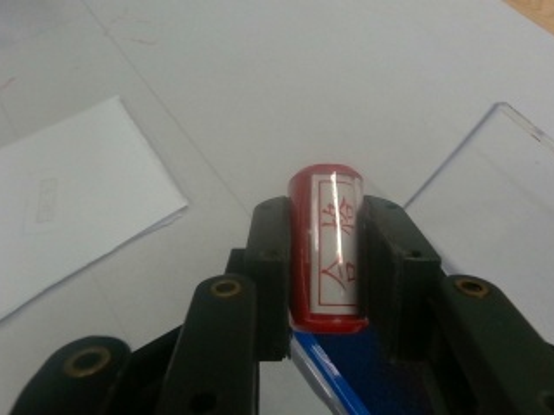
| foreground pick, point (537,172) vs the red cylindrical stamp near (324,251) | the red cylindrical stamp near (324,251) |
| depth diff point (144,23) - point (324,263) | 0.22 m |
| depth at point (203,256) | 0.22 m |
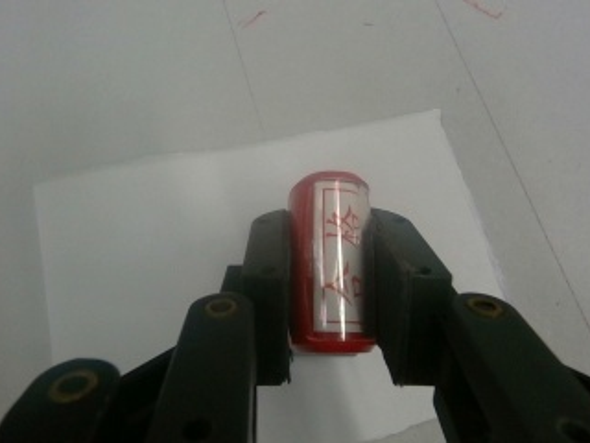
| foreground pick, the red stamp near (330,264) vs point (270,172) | the red stamp near (330,264) |
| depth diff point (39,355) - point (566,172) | -0.03 m |
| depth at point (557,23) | 0.18 m |
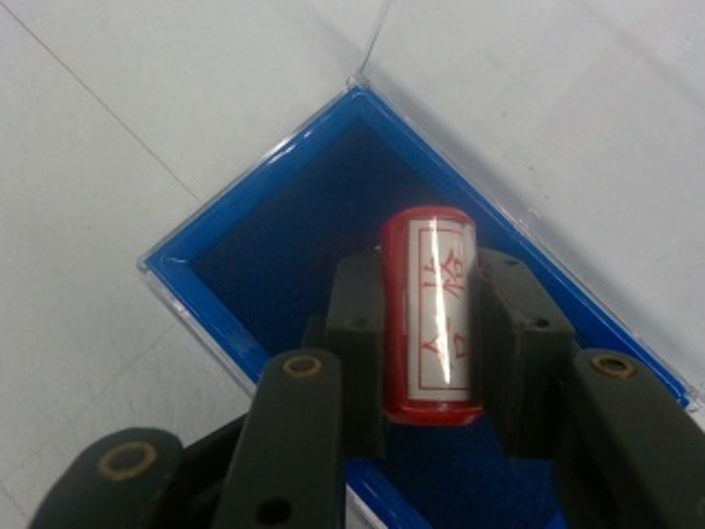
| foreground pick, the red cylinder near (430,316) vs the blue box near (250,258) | the red cylinder |
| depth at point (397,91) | 0.16 m |
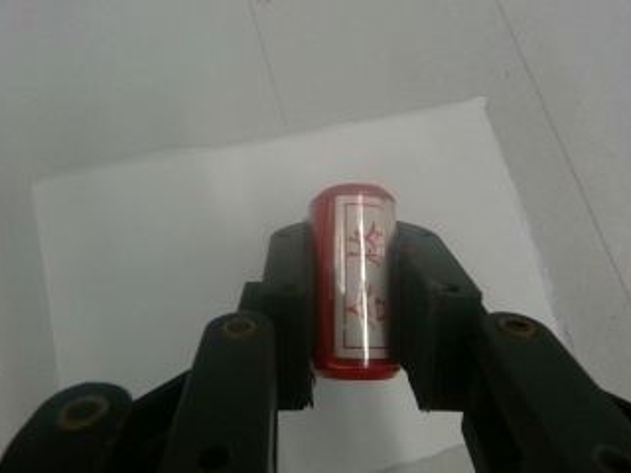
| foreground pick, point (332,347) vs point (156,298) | point (332,347) |
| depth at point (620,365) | 0.13 m |
